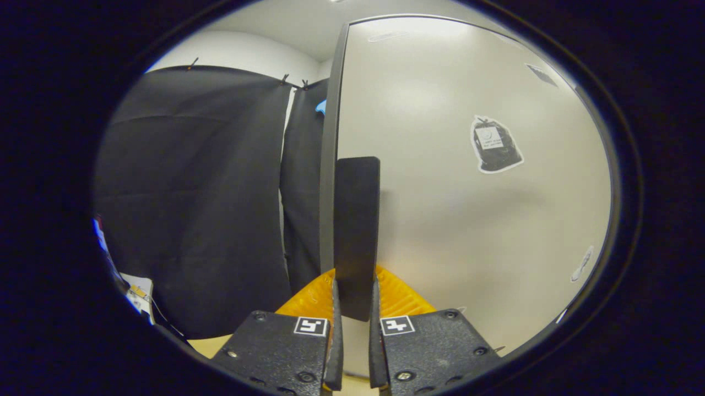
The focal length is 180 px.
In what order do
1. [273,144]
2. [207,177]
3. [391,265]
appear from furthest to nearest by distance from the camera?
[273,144], [207,177], [391,265]

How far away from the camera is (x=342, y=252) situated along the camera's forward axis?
0.401 feet

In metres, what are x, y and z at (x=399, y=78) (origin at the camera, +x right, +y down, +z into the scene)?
(0.046, -0.142, 0.132)

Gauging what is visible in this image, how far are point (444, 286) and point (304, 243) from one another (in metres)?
0.818

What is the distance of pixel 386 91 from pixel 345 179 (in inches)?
4.48

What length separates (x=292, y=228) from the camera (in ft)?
2.939

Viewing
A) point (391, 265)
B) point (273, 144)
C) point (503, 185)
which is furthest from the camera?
point (273, 144)

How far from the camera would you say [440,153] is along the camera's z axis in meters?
0.123

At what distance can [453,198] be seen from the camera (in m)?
0.120

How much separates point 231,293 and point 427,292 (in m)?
0.947

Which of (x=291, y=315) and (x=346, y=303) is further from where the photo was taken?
(x=346, y=303)

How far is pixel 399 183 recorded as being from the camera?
0.138m

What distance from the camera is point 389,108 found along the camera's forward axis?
13.9 cm

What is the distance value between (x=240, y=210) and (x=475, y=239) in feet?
2.922

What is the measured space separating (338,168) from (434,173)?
74 millimetres

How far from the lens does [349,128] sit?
156mm

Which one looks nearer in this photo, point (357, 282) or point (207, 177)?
point (357, 282)

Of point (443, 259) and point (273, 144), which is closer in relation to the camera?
point (443, 259)

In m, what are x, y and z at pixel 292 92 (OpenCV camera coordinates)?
(-0.434, -0.885, 0.972)

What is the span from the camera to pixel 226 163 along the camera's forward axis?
644 mm

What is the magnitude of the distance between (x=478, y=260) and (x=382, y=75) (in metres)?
0.222

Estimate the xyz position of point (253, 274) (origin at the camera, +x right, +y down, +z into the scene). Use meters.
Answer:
(-0.522, 0.427, 0.742)

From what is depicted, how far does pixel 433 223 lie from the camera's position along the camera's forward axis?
0.418 feet
